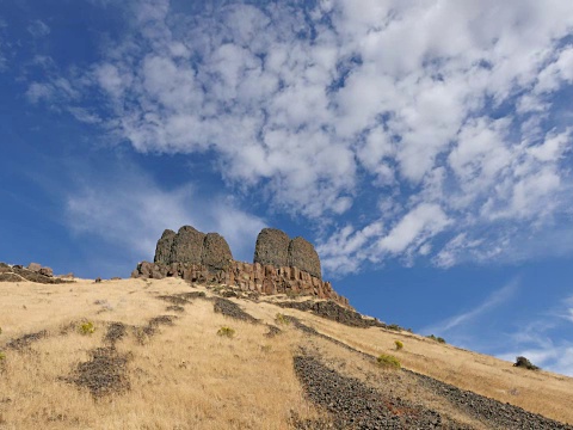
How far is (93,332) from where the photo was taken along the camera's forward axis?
26.3 m

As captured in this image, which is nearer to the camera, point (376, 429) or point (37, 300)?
point (376, 429)

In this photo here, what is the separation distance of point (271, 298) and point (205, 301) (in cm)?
3107

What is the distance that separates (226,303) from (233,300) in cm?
815

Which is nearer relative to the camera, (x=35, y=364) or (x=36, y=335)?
(x=35, y=364)

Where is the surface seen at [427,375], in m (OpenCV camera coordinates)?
(9.62, 10.96, 29.98)

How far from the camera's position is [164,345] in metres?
24.5

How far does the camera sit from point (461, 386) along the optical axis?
2887 cm

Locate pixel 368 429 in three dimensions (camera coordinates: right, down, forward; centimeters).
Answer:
(260, 684, 1398)

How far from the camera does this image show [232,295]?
59.9 m

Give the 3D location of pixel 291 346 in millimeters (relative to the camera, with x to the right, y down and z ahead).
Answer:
(322, 8227, 27236)

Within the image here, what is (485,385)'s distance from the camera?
30.6 meters

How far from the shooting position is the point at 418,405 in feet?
58.5

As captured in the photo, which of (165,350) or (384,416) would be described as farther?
(165,350)

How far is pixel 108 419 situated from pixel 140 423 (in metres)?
1.09

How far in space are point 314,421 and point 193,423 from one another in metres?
3.94

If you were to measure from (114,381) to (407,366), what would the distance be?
76.7ft

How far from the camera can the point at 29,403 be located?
14.4m

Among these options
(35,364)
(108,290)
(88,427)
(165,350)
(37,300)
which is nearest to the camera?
(88,427)

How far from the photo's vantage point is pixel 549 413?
24503mm

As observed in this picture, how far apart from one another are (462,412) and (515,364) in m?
41.5

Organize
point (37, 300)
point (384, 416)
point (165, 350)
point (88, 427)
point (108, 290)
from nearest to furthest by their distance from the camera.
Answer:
point (88, 427) < point (384, 416) < point (165, 350) < point (37, 300) < point (108, 290)

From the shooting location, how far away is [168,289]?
5397cm
